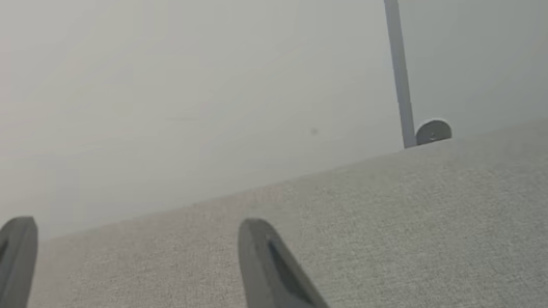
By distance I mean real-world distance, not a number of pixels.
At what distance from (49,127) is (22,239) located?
1.883ft

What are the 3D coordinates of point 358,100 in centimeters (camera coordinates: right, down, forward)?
(9.5, -6.4, 66.2)

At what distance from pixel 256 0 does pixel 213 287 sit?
36.8 cm

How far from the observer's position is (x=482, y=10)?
2.291 feet

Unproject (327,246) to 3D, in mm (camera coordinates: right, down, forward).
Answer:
(34, 61, 357)

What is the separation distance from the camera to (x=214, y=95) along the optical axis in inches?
24.80

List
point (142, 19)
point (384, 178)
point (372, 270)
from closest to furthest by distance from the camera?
point (372, 270), point (384, 178), point (142, 19)

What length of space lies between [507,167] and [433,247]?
0.112 m

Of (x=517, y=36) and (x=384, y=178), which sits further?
(x=517, y=36)

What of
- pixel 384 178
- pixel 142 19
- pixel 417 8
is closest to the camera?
pixel 384 178

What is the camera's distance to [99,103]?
60.8 centimetres

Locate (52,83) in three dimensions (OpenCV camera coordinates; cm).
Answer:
(-26.7, -9.0, 58.8)

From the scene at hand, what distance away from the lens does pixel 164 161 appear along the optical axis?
0.653 m

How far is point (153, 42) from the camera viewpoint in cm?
59.2

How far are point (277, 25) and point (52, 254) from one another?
1.176 ft

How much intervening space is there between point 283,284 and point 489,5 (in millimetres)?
680

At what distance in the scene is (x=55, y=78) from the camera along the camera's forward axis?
23.12 inches

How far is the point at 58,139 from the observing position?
24.31 inches

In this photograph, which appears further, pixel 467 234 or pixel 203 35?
pixel 203 35

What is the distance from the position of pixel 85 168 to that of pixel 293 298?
0.604 metres

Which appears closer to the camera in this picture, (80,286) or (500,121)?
(80,286)

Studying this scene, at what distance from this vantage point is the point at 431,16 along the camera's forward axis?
69.1 cm

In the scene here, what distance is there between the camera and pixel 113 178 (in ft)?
2.137
